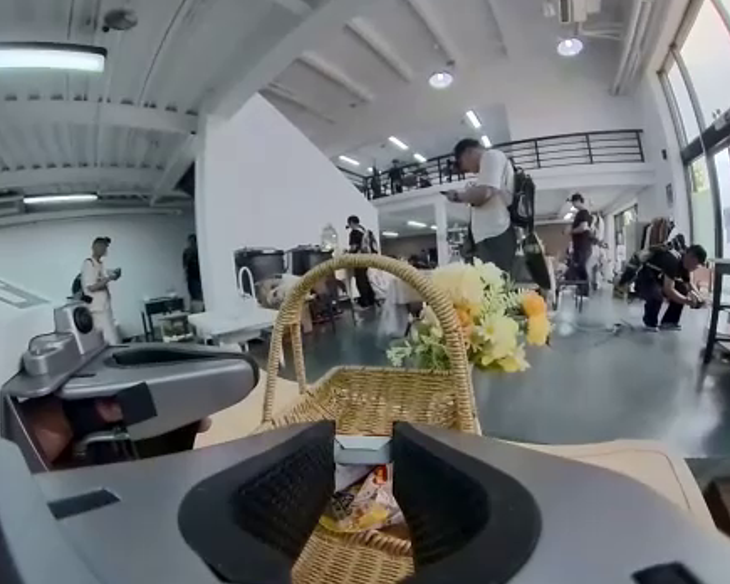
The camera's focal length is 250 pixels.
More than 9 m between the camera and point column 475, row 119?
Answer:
no
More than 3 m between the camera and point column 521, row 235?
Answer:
no
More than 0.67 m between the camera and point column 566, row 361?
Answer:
yes
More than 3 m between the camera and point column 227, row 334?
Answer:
no
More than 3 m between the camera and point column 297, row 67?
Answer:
yes
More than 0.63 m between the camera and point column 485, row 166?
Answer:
yes
